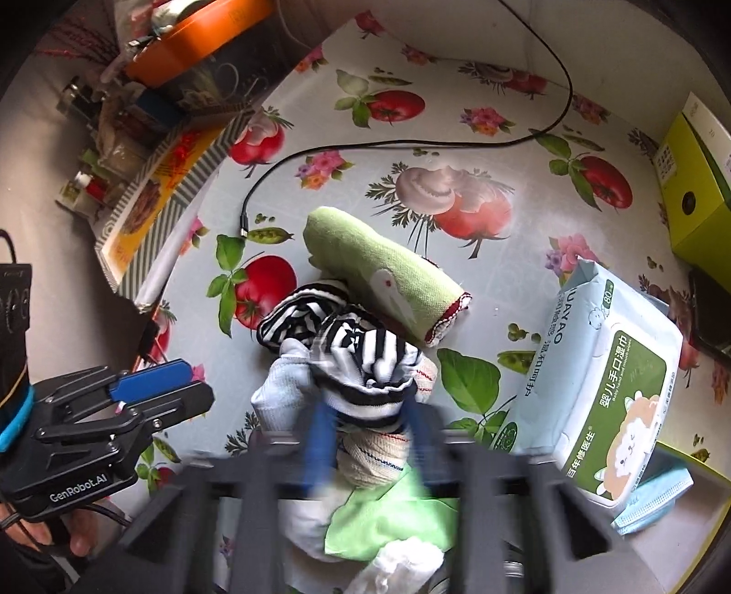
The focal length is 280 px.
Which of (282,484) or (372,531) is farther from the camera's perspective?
(372,531)

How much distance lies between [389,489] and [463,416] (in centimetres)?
6.7

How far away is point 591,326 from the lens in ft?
0.358

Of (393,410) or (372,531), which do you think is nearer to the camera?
(393,410)

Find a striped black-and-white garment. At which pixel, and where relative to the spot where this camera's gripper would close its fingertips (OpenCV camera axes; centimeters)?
(361, 357), offset (-0.3, -1.6, -0.8)

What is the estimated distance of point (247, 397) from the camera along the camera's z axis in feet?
0.686

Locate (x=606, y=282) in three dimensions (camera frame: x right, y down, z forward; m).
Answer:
(0.133, -0.015, 0.112)

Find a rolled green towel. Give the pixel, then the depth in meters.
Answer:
(389, 274), 0.149 meters

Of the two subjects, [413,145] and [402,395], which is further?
[413,145]

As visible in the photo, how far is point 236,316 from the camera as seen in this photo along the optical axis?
0.762 ft

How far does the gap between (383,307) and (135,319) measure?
33.6cm

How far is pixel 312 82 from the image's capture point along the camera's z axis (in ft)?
0.822

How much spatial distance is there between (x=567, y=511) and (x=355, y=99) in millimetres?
383

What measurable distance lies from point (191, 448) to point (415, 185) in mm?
321

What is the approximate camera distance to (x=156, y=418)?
0.100m

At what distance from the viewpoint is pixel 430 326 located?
0.143 metres

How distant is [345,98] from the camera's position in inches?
10.54

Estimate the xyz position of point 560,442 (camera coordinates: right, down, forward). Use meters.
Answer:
(0.090, 0.061, 0.095)

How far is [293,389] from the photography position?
0.153 metres
